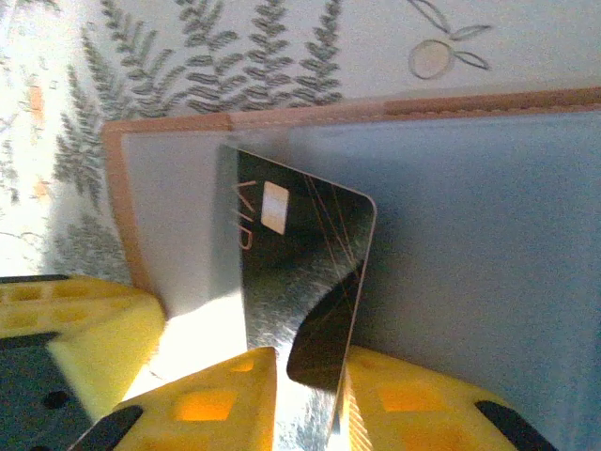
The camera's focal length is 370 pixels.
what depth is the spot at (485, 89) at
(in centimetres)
7.2 centimetres
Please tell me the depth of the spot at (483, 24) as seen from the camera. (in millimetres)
70 millimetres
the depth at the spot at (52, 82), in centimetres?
16.0 centimetres
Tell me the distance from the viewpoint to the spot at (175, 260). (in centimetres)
13.5 centimetres
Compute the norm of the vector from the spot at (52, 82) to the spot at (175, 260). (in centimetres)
10.2 centimetres
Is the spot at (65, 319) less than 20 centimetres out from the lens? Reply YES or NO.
YES
